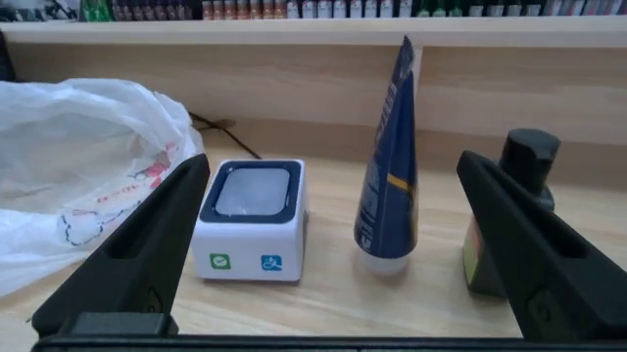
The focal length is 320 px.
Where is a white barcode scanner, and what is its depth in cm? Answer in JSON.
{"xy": [252, 221], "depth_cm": 28.0}
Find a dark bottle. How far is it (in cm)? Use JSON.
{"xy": [529, 160], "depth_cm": 21.2}
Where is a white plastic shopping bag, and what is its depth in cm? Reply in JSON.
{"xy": [78, 166], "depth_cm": 48.5}
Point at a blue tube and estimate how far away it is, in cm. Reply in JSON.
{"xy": [389, 166], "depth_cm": 22.5}
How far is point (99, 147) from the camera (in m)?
0.51
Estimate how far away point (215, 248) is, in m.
0.28
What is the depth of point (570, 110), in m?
0.48
